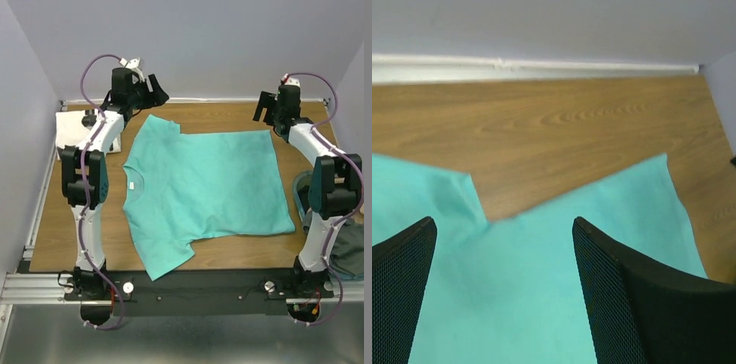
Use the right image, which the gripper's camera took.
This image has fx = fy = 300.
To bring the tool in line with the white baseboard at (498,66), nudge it left.
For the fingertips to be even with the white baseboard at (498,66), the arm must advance 11.6 in.
